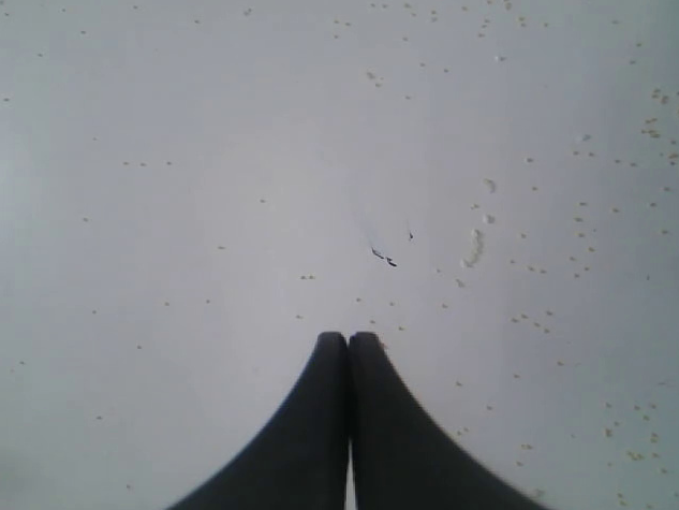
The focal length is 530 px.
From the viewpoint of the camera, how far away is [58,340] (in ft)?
0.976

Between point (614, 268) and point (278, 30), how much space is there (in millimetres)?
198

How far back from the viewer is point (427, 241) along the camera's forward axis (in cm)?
25.3

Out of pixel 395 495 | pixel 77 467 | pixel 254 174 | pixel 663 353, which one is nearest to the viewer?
pixel 395 495

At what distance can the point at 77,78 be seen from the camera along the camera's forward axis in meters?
0.294

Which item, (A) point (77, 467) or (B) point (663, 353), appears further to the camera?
(A) point (77, 467)

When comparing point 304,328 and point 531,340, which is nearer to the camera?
point 531,340

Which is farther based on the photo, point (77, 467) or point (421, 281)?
point (77, 467)

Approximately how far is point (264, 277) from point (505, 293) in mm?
118

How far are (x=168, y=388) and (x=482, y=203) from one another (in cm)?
18.6

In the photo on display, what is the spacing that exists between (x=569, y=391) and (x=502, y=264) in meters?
0.062

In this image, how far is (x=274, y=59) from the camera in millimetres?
269

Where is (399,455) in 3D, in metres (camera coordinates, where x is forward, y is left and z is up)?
(0.072, -0.008, -0.027)

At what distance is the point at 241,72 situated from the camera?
273 mm

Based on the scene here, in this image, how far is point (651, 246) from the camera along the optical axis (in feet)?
0.762

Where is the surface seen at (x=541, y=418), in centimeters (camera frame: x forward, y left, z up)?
(24.3, -9.1, -7.3)

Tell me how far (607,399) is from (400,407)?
0.190m

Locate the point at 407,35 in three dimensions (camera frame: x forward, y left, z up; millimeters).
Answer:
(254, -33, 107)

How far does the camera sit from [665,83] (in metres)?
0.230

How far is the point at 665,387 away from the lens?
0.232m

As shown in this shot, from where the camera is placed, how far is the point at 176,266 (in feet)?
0.924

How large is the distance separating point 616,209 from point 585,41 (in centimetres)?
7.7

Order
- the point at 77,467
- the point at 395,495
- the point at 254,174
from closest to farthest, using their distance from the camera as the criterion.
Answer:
the point at 395,495 → the point at 254,174 → the point at 77,467
